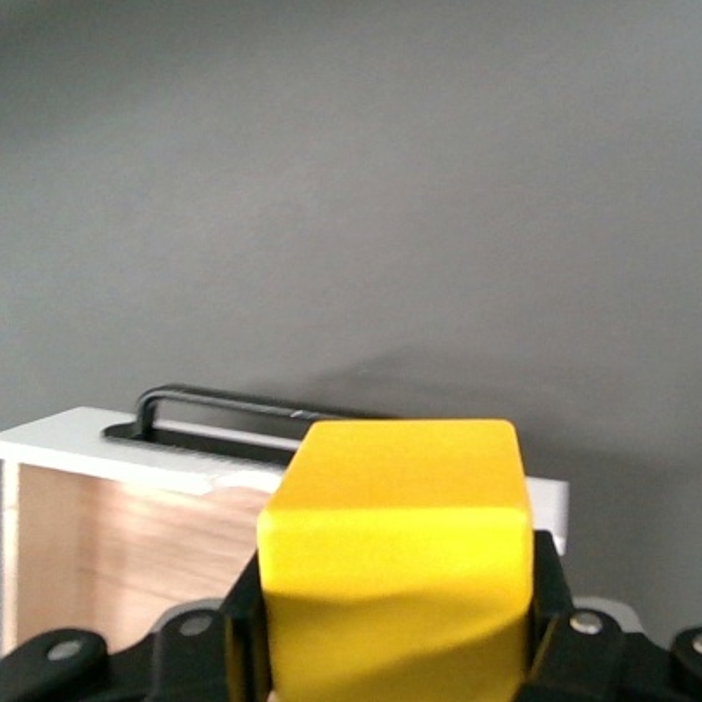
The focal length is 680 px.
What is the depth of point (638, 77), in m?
0.44
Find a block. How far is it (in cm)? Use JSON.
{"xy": [397, 574], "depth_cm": 12.1}
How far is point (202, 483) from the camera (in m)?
0.34
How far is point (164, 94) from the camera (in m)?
0.50
